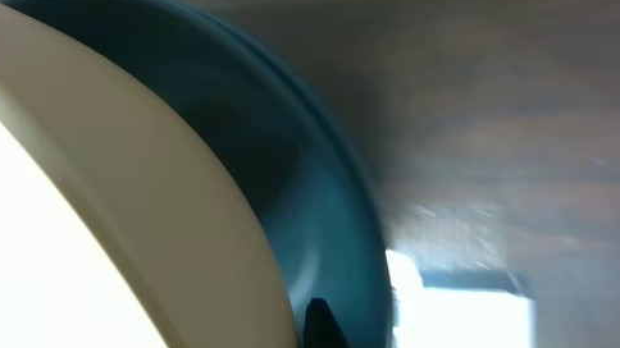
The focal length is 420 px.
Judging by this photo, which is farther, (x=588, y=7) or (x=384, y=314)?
(x=384, y=314)

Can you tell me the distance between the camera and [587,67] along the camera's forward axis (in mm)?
142

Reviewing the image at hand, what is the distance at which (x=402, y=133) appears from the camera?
0.534ft

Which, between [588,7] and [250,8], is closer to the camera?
[588,7]

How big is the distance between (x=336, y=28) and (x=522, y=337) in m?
0.141

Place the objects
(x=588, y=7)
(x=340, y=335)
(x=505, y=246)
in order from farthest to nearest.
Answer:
1. (x=505, y=246)
2. (x=588, y=7)
3. (x=340, y=335)

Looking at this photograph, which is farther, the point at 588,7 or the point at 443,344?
the point at 443,344

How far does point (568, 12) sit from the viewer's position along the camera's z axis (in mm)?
141

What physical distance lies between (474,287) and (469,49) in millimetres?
91

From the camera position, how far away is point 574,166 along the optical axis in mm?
149

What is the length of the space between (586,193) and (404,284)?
0.242 feet

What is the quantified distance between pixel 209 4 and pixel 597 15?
141 mm

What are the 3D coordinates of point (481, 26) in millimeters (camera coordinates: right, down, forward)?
(59, -52, 149)

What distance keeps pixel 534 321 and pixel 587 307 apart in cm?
1.8

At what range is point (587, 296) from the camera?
0.511ft

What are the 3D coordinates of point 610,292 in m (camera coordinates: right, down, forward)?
(0.108, 0.043, 0.154)

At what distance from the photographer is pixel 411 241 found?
17.0 centimetres

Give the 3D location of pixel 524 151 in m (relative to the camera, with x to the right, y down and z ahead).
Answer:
(0.077, -0.008, 0.152)

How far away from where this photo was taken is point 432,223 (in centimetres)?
16.6

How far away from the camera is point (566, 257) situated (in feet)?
0.509

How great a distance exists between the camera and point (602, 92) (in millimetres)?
143

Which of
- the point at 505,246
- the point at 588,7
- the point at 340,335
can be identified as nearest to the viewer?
the point at 340,335

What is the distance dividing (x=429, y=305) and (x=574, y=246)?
5.7 cm
